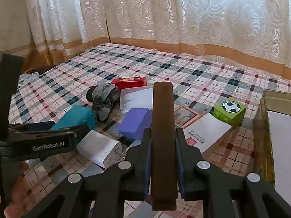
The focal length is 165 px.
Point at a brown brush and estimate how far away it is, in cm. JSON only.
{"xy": [163, 142], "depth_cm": 10.3}
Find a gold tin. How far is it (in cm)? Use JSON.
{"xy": [264, 120], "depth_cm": 16.8}
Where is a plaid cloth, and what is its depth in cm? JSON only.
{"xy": [159, 72], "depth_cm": 37.8}
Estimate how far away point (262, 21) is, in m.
0.285
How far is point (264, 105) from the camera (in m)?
0.181
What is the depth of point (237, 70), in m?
0.361
